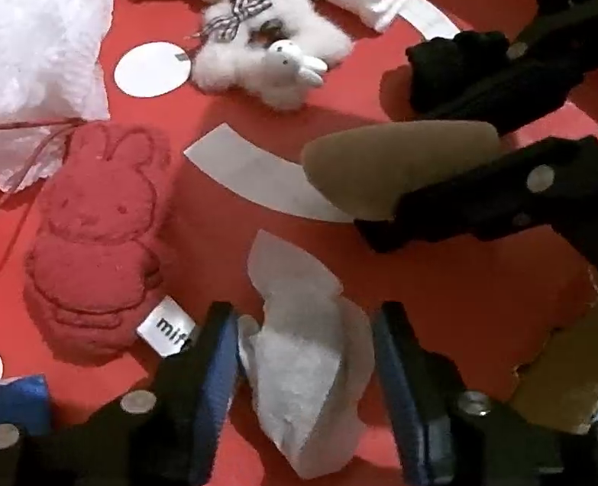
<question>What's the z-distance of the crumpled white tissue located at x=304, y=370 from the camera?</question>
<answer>0.117 m from the camera.</answer>
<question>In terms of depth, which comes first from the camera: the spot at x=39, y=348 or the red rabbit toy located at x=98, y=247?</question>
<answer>Going with the red rabbit toy located at x=98, y=247.</answer>
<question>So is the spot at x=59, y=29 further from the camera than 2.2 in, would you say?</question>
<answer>Yep.</answer>
